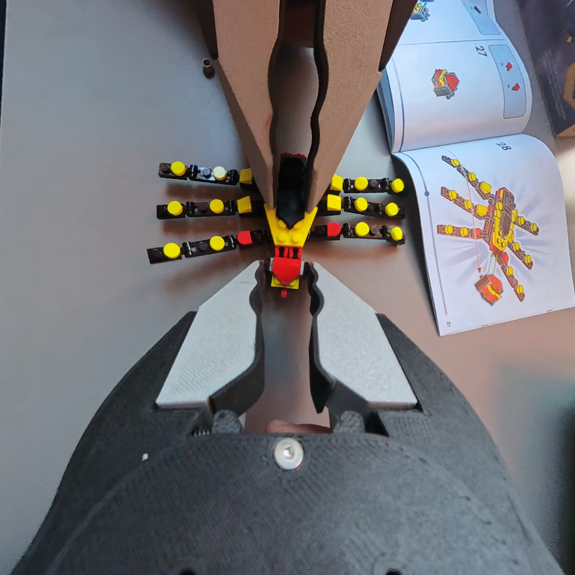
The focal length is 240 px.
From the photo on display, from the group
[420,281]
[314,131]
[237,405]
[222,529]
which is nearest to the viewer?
[222,529]

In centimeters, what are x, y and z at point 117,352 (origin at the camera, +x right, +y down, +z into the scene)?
(-10.0, 3.8, 14.2)

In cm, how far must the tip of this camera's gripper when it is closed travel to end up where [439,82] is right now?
16.1

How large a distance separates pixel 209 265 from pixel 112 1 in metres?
0.200

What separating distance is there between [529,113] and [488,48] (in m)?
0.055

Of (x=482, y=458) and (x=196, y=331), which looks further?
(x=196, y=331)

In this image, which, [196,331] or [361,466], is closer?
[361,466]

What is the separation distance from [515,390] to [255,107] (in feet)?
0.732

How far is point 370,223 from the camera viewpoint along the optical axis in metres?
0.163

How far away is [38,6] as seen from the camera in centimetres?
16.4

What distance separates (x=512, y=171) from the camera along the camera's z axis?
162 mm

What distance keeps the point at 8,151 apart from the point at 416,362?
0.252 meters

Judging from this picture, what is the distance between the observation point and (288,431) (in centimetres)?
13.9

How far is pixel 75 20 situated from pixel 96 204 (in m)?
0.133

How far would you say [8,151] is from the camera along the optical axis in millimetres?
151

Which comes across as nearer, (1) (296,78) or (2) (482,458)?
(2) (482,458)

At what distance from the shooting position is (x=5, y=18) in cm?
16.3

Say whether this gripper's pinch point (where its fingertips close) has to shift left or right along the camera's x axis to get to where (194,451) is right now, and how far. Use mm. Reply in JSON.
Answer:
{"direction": "left", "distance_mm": 19}

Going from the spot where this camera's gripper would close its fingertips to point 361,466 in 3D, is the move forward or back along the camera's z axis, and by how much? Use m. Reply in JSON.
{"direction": "back", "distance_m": 0.105}

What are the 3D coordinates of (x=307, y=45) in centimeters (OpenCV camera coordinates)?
(1.2, -14.7, 14.7)

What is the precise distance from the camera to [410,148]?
170 mm

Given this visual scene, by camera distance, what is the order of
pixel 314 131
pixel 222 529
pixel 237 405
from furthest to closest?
1. pixel 314 131
2. pixel 237 405
3. pixel 222 529

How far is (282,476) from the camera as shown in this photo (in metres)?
0.046

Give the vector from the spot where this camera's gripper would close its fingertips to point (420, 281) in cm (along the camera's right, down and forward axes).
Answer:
(9.0, 1.0, 0.9)

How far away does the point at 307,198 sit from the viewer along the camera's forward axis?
5.02 inches

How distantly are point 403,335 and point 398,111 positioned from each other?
155 millimetres

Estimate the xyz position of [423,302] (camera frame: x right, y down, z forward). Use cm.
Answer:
(9.0, 1.0, 16.0)
